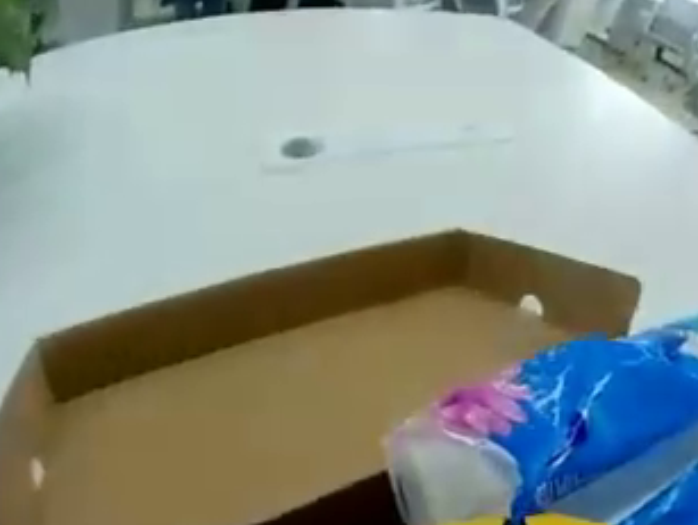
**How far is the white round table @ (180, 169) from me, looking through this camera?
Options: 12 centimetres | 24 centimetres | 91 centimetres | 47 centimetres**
47 centimetres

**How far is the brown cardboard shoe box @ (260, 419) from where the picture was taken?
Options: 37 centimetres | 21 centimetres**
21 centimetres

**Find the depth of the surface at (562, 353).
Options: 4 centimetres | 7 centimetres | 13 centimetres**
13 centimetres

